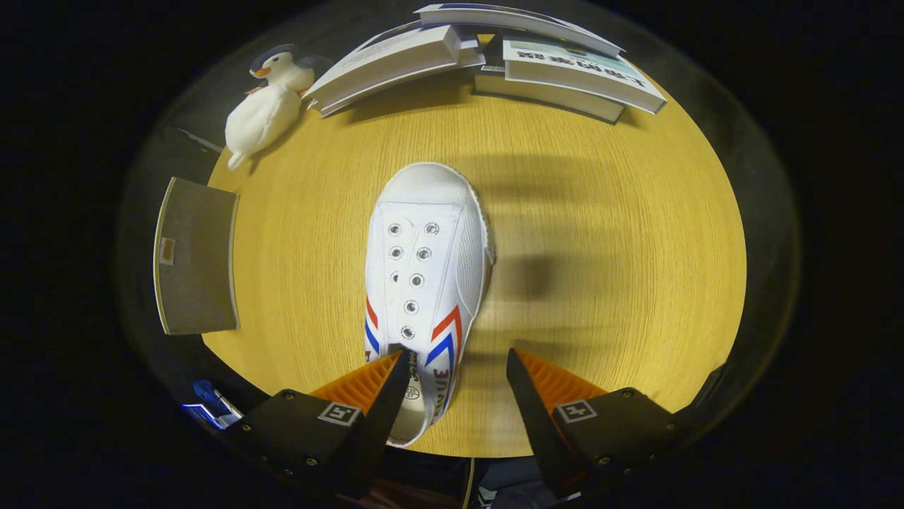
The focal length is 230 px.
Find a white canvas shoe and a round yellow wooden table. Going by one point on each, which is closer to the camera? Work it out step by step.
White canvas shoe: pixel (424, 261), depth ≈ 14.1 cm
Round yellow wooden table: pixel (600, 234), depth ≈ 16.3 cm
Compare the depths: 14.1 < 16.3
Closer to the camera: white canvas shoe
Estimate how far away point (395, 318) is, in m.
0.142
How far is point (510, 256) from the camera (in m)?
0.175
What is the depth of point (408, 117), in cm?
20.6
